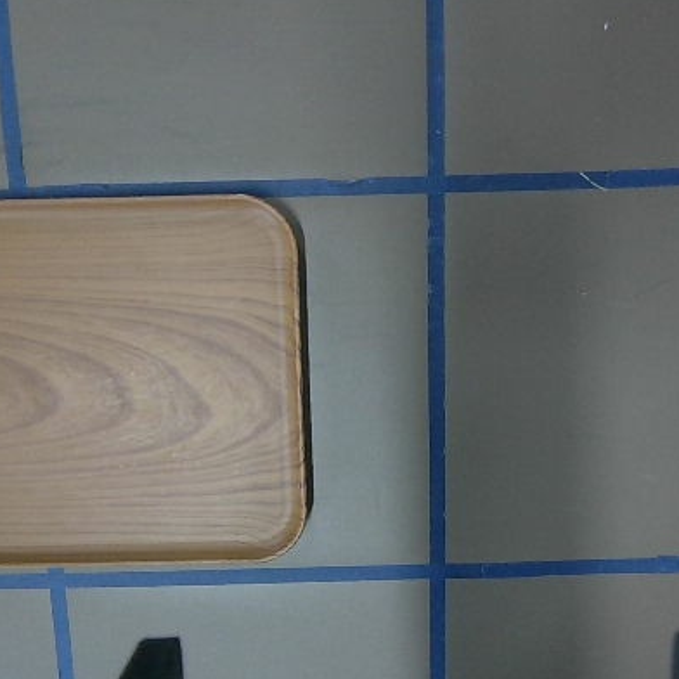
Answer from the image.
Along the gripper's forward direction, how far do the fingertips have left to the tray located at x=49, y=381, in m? 0.328 m
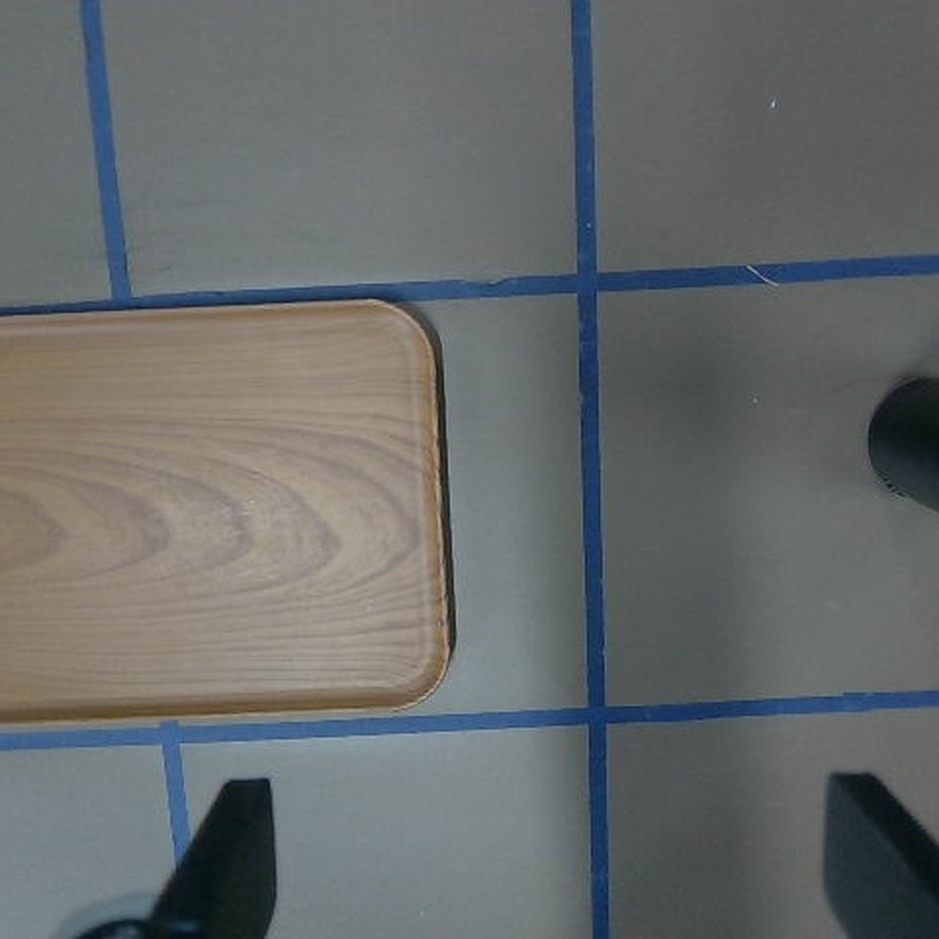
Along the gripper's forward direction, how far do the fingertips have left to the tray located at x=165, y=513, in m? 0.333 m
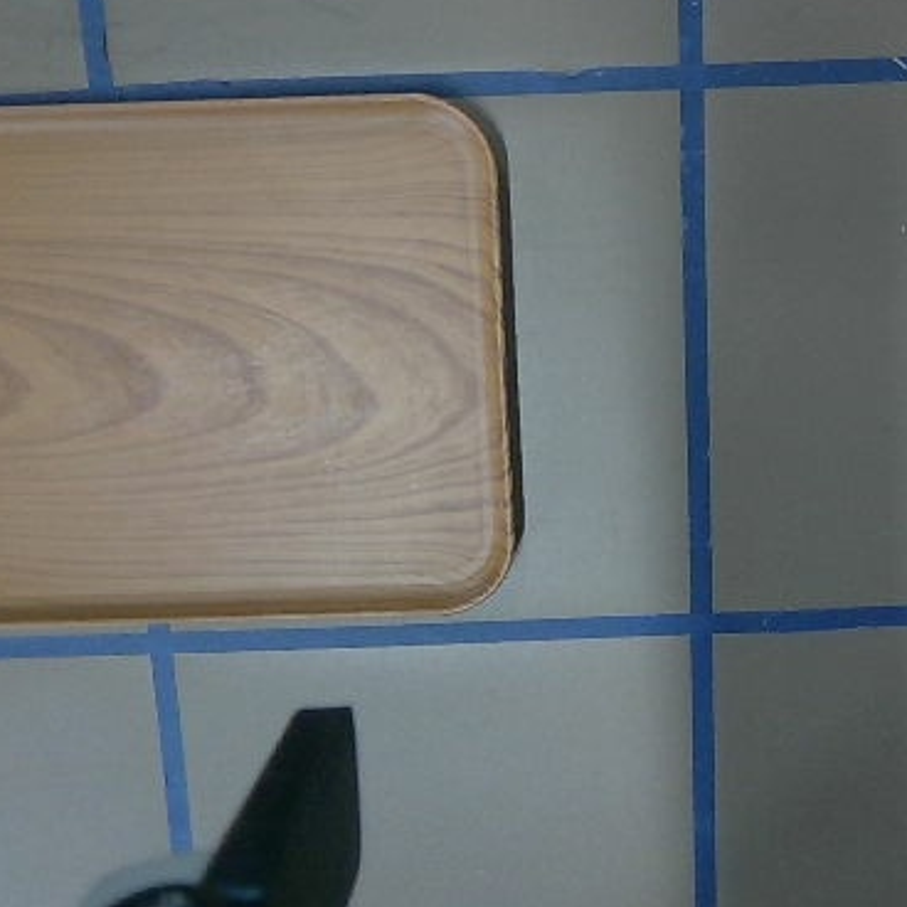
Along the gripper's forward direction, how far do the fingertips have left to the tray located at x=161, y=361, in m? 0.329 m
